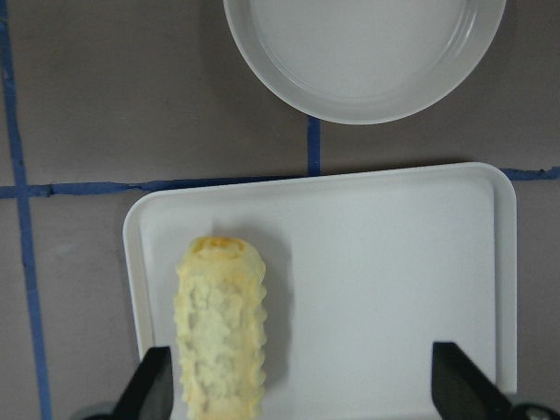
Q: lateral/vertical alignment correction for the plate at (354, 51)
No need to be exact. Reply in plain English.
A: Aiming the tool tip at the plate at (354, 51) without moving forward requires 5 cm to the right and 14 cm up.
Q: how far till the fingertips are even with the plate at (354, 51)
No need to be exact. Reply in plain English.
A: Counting only the direction the gripper points, the plate at (354, 51) is ahead of the jaw tips by 14 cm.
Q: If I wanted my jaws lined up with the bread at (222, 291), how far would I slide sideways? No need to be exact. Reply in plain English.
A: The left/right gap between the gripper fingers and the bread measures 4 cm to the left.
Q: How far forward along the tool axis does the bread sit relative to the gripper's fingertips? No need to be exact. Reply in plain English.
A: Moving straight along its axis, the tool tip reaches the level of the bread after 11 cm.
